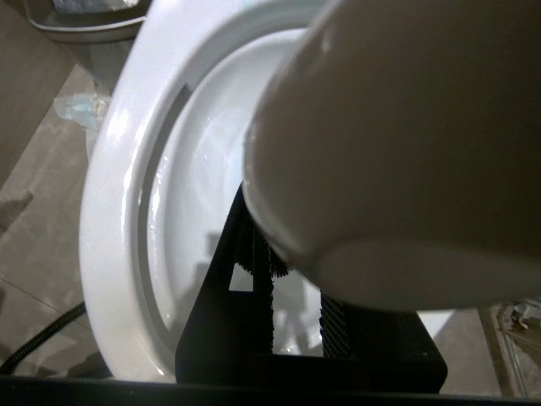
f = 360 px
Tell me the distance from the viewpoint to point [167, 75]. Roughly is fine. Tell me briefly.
Approximately 0.32 m.

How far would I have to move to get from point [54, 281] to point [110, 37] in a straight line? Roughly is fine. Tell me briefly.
Looks like 0.49 m.

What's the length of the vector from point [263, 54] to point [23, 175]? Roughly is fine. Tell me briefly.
My estimate is 0.59 m.

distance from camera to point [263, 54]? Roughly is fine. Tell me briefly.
The depth is 0.40 m.

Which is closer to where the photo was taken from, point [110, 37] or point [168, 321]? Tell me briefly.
That would be point [168, 321].

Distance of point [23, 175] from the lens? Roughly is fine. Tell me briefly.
The camera is 0.71 m from point [23, 175].

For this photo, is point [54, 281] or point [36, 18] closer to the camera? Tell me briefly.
point [36, 18]

